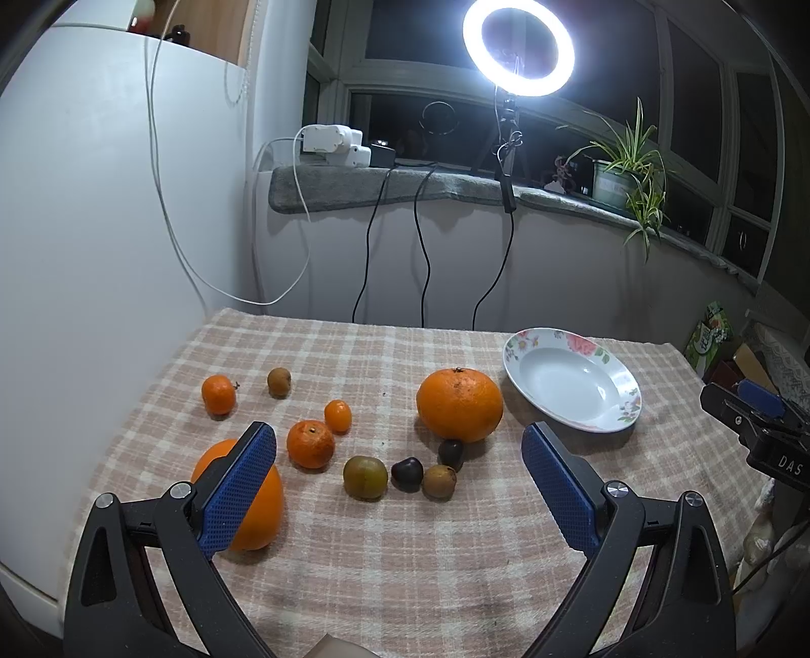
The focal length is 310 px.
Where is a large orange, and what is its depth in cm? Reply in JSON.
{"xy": [459, 403], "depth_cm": 22.5}
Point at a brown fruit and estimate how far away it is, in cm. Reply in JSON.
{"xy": [440, 478], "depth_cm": 20.1}
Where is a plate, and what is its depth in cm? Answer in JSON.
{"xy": [561, 371], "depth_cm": 34.2}
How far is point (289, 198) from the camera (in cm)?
46.6
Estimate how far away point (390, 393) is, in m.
0.302
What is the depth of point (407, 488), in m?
0.213
